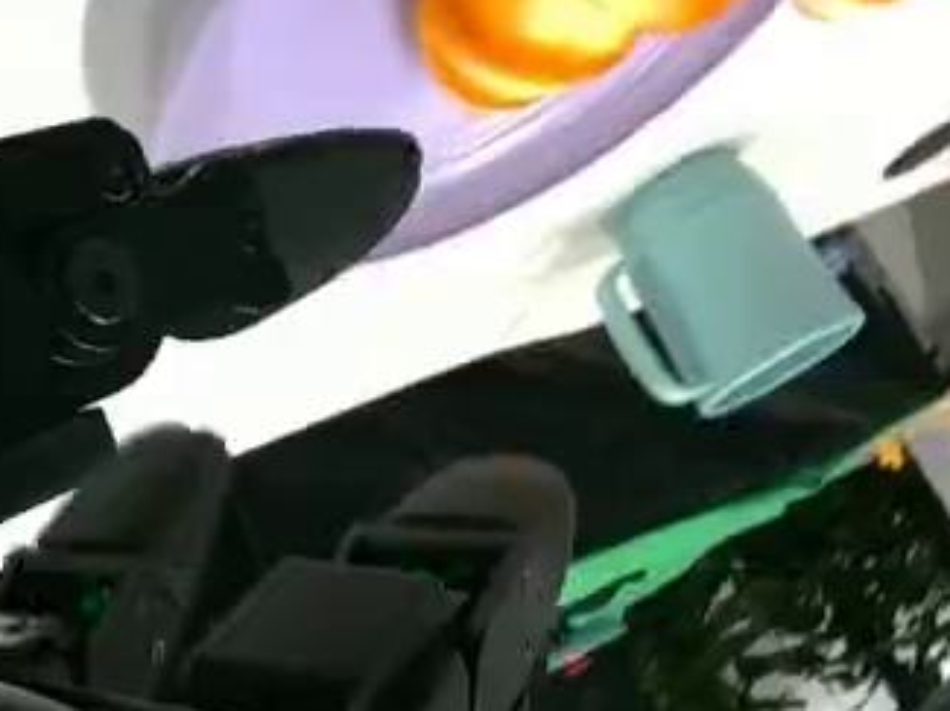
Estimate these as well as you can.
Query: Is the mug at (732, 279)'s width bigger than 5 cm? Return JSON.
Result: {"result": true}
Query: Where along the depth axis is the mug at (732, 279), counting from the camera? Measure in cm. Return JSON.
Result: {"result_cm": 47.7}
